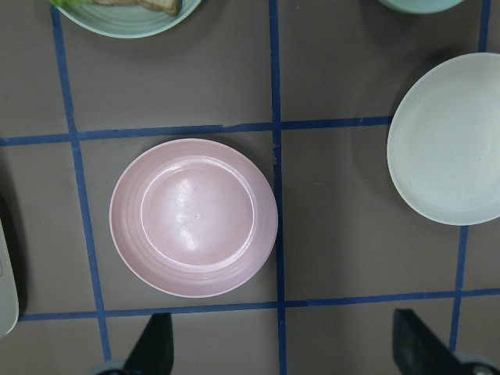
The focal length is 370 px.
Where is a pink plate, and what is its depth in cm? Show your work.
Pixel: (193, 212)
Edge pixels: (109, 218), (276, 218)
Size in pixels = 276 − 109 = 167 px
Physical size ≈ 20.9 cm
Depth = focal length × physical size ÷ size in pixels = 370 × 20.9 ÷ 167 = 46.3 cm
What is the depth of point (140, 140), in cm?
44.3
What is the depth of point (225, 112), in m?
0.436
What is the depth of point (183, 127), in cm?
44.0
